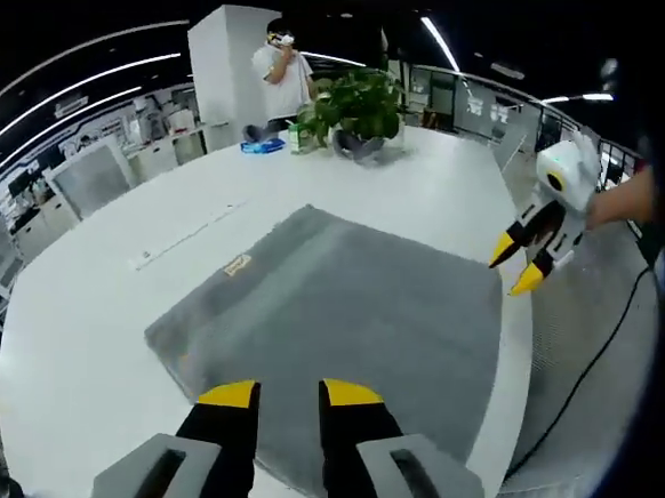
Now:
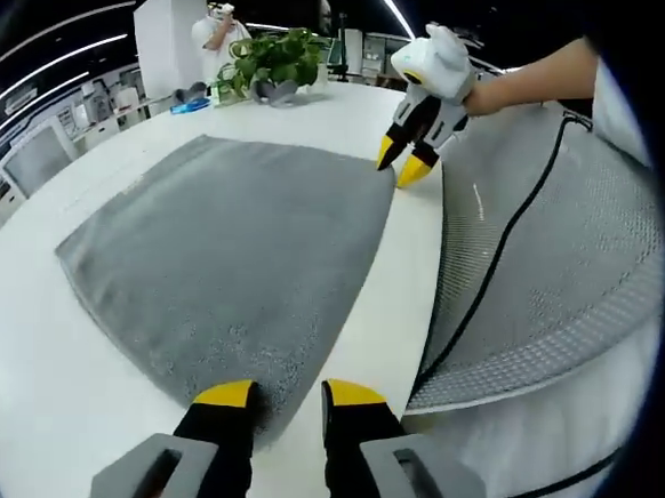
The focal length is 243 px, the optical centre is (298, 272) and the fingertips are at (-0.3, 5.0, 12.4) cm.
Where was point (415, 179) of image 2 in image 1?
[526, 290]
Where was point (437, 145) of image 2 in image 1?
[557, 258]
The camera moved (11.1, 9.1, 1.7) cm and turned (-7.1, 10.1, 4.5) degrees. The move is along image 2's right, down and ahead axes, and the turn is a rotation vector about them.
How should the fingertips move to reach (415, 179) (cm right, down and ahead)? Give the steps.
Same point in image 1: (526, 290)
Lens distortion: too large to triangulate
Depth: about 24.5 cm
Right of the camera: about 13.6 cm
Down from the camera: about -10.8 cm
From the fingertips = (right, down, depth) - fingertips = (13.6, -10.8, 24.5) - (-0.3, 5.0, 12.4) = (13.9, -15.8, 12.1) cm
Would the fingertips close on that exact spot? no
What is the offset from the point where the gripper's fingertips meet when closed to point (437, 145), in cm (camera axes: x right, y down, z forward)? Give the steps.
Same point in image 1: (557, 258)
Lens distortion: too large to triangulate
Depth: about 20.8 cm
Right of the camera: about 15.3 cm
Down from the camera: about -13.9 cm
From the fingertips = (right, down, depth) - fingertips = (15.3, -13.9, 20.8) - (-0.3, 5.0, 12.4) = (15.6, -18.9, 8.4) cm
Would the fingertips close on that exact spot? no
